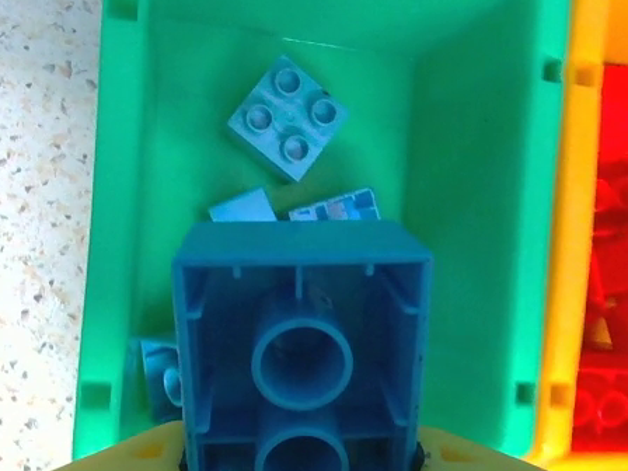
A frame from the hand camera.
measured depth of the spot at (x=620, y=94) (cm) = 20.6
farther from camera (the spot at (x=365, y=63) vs the spot at (x=121, y=122)) = spot at (x=365, y=63)
farther of the spot at (x=369, y=443) and the spot at (x=56, y=115) = spot at (x=56, y=115)
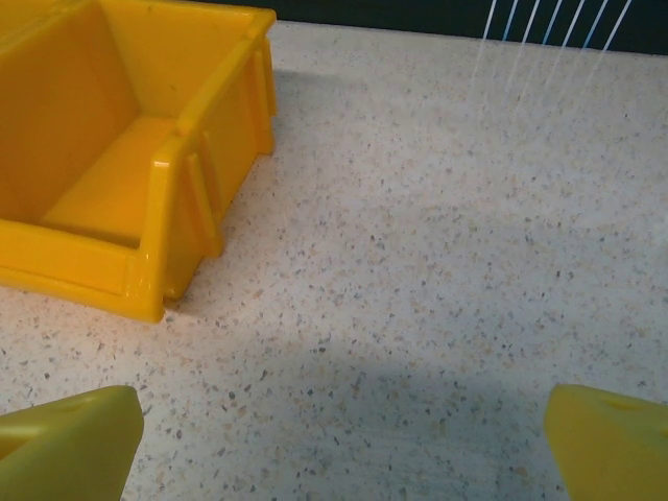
measured depth of the spot at (x=27, y=269) (cm) = 17.0
farther from camera (the spot at (x=28, y=473) vs the spot at (x=605, y=195)) = spot at (x=605, y=195)
farther of the spot at (x=431, y=61) and the spot at (x=507, y=159) = spot at (x=431, y=61)
